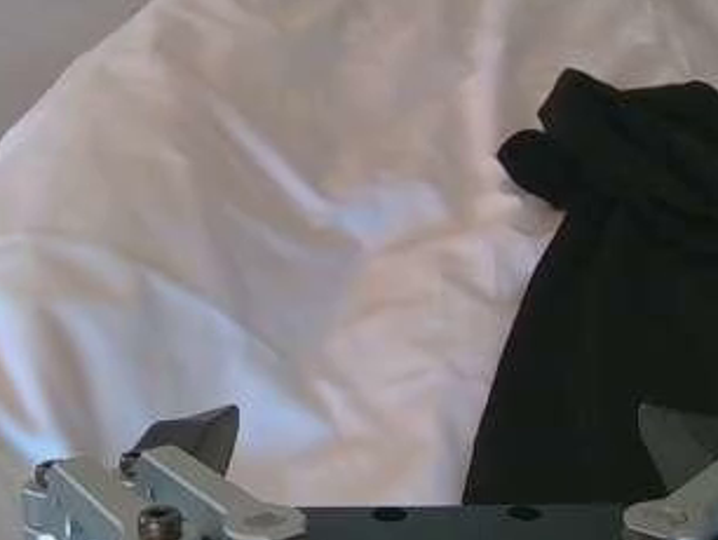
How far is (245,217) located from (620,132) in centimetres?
28.3

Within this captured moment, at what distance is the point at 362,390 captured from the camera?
407 mm

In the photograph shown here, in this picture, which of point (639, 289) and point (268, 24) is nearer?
point (639, 289)

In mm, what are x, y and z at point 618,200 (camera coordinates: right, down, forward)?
(153, -41, 540)

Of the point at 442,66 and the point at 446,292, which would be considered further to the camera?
the point at 442,66

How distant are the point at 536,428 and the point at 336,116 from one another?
0.301 metres

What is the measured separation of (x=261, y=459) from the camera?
0.363 metres

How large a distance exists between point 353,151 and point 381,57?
0.179m

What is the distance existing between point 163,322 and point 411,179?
0.227 meters

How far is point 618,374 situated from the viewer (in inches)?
16.17

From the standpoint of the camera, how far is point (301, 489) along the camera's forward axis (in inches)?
14.08

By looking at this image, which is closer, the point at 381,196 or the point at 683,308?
the point at 683,308

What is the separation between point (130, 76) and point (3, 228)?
0.572 feet

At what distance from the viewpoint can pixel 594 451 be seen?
0.369 meters

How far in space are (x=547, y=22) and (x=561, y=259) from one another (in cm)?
48.1

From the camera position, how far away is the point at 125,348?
35.2 cm

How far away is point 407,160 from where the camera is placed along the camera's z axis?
57.5 cm

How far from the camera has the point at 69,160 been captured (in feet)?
1.403

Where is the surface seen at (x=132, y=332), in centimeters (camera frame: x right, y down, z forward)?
(-8.6, 2.3, 35.8)

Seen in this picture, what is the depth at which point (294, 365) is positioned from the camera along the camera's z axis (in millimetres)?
406

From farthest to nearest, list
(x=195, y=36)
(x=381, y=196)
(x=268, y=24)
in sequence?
(x=268, y=24), (x=195, y=36), (x=381, y=196)

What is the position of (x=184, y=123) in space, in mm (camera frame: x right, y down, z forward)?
(-91, -77, 484)

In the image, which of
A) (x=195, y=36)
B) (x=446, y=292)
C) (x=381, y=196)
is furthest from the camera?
(x=195, y=36)
